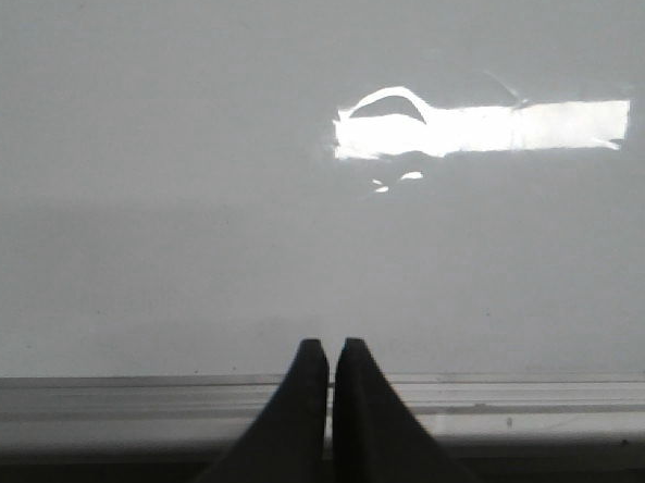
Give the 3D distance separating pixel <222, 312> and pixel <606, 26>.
Around 16.4 centimeters

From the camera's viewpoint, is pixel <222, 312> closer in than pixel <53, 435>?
No

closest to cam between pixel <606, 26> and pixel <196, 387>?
Pixel <196, 387>

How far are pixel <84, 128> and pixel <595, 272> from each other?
Around 17.1 centimeters

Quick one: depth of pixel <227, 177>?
Around 17.5 centimeters

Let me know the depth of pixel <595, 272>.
Around 17.3 centimeters

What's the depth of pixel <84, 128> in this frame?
Around 17.5 centimeters

